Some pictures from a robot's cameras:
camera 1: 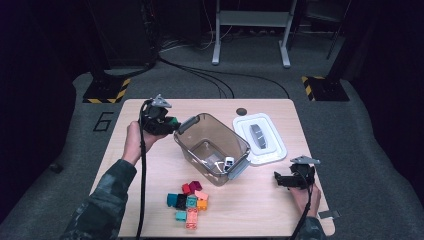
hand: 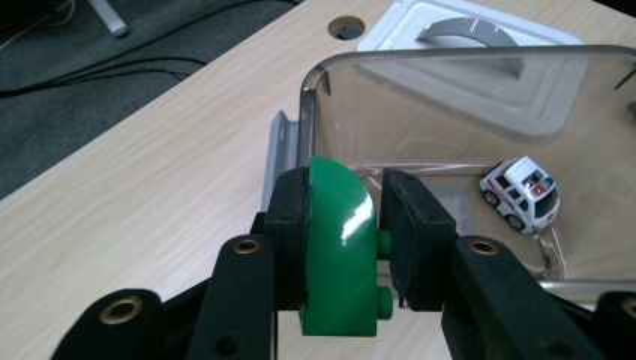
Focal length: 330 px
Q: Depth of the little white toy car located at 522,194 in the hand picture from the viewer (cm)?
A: about 26.7 cm
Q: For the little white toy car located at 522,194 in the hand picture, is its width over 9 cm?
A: nope
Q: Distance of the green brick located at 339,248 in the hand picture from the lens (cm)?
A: about 9.0 cm
